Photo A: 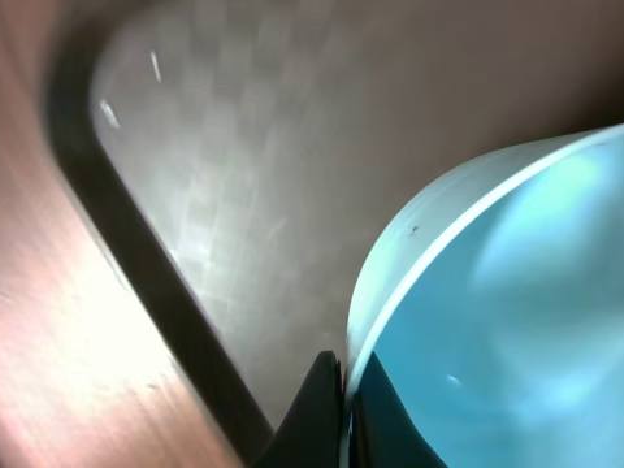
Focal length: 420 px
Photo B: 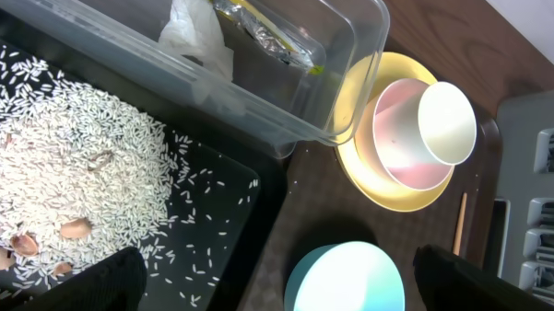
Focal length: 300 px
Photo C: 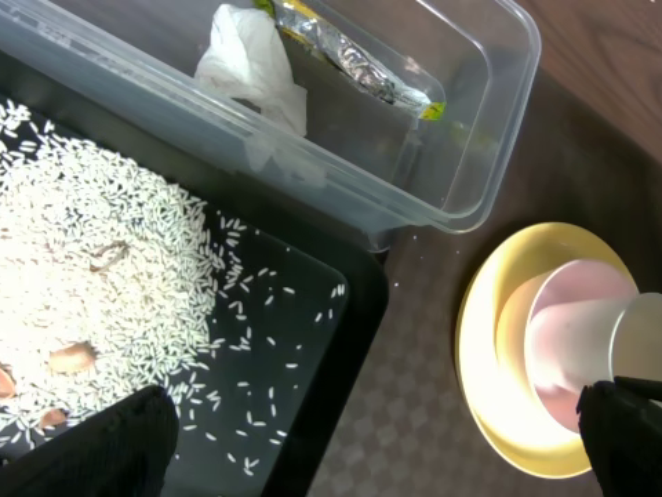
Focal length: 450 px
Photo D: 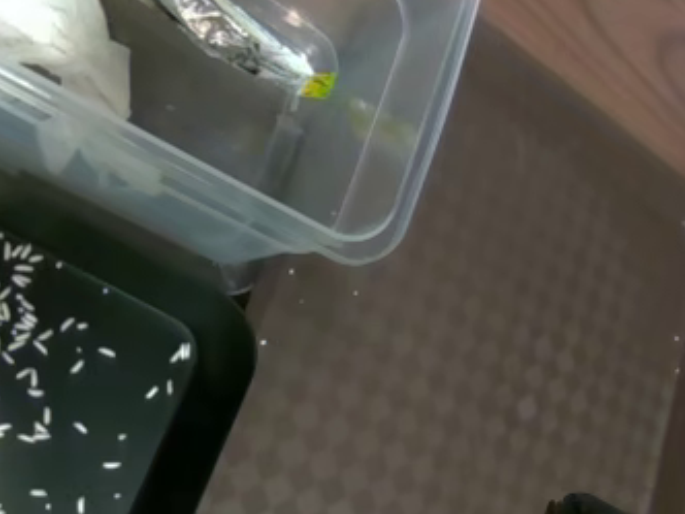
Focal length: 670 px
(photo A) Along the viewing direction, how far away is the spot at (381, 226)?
0.160 m
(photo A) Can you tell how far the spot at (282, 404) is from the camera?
0.180 m
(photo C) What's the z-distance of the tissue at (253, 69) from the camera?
0.256 m
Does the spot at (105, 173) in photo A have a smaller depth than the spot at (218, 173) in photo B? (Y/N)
Y
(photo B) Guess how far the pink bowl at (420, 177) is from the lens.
0.311 m
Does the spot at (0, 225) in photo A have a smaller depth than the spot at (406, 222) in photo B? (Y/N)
Y
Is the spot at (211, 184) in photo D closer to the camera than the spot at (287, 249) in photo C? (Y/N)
Y
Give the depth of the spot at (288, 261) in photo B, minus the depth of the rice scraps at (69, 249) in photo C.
0.046 m
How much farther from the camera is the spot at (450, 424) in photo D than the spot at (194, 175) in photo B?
0.084 m
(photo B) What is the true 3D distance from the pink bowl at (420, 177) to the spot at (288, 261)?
0.162 m
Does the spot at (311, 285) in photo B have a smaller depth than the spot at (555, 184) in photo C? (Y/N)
Y
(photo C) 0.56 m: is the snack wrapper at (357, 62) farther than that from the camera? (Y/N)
N
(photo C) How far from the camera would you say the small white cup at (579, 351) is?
0.262 m
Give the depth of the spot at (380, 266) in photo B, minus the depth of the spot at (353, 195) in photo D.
0.055 m
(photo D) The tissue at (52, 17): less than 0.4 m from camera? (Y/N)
Y
